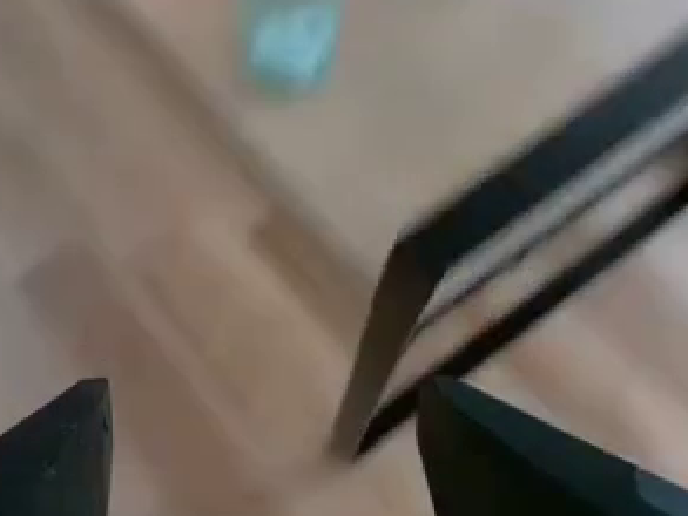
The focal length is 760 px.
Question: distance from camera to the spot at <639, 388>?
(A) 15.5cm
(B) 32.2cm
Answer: (B) 32.2cm

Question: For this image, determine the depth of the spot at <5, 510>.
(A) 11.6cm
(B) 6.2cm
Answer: (B) 6.2cm

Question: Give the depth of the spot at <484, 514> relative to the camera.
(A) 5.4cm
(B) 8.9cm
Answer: (B) 8.9cm

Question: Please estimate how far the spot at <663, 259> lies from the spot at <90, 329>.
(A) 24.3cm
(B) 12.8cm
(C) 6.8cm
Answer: (A) 24.3cm

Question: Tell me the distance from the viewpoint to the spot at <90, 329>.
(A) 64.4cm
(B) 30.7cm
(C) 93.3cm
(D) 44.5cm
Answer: (B) 30.7cm

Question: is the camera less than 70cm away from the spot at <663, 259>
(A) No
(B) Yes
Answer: (B) Yes

